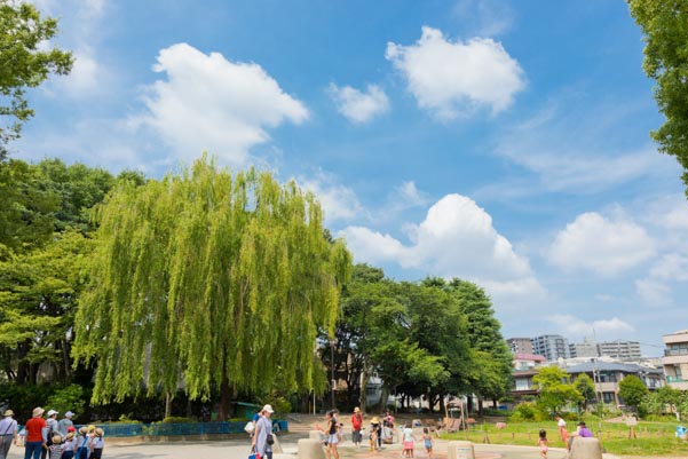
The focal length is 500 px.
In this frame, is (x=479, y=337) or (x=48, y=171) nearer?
(x=48, y=171)

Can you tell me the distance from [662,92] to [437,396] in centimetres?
4735

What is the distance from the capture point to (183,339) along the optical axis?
771 inches

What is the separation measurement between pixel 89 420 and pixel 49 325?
6.11 meters

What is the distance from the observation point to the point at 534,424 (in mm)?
34179

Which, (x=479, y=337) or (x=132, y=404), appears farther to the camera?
(x=479, y=337)

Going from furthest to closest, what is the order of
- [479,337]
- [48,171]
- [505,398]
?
[505,398], [479,337], [48,171]

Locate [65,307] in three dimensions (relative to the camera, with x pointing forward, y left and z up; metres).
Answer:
(27.27, 15.65, -4.39)

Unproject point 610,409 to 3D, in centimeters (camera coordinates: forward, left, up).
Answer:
(5176, -2763, -1871)

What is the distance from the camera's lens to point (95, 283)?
21973 millimetres

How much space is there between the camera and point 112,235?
68.0 ft

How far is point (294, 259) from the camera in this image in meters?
21.9

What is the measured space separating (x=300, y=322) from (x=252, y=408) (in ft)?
42.5

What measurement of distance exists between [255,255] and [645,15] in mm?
15296

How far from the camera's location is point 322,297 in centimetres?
2259

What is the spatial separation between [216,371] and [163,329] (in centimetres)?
285

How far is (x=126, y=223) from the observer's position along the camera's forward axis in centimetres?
2063

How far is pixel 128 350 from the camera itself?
1991 centimetres

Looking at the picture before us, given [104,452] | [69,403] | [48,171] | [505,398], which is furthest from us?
[505,398]

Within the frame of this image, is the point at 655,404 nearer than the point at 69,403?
No

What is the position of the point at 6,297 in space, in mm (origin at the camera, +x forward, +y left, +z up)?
(25073, 17514, -3512)

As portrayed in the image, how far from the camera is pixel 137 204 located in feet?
69.4

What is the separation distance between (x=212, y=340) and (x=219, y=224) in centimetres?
482
